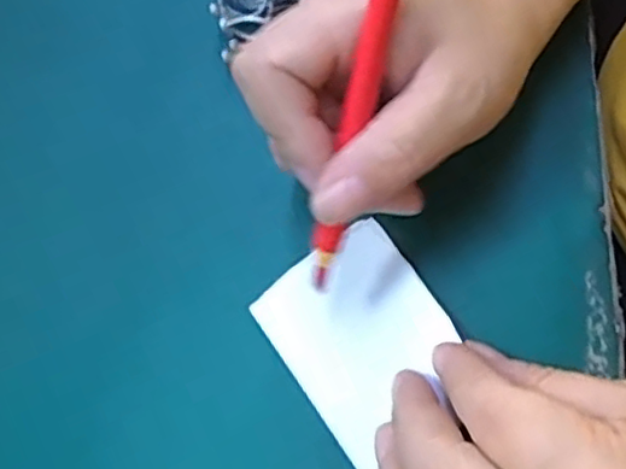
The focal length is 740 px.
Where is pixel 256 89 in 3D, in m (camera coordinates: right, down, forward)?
(-0.015, -0.042, 0.212)

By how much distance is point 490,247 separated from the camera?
0.266 metres

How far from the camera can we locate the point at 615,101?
0.349 meters

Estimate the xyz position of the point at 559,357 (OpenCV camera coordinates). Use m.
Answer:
(0.084, 0.041, 0.251)

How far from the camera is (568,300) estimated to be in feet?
0.840

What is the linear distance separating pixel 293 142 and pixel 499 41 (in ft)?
0.240

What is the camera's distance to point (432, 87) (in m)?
0.214

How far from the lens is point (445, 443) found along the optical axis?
210 millimetres

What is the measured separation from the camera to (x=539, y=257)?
263 millimetres

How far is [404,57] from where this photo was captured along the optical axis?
0.215 meters

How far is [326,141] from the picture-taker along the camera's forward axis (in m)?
0.215

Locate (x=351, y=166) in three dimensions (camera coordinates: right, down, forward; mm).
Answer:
(12, -20, 211)

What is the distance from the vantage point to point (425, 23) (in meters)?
0.215
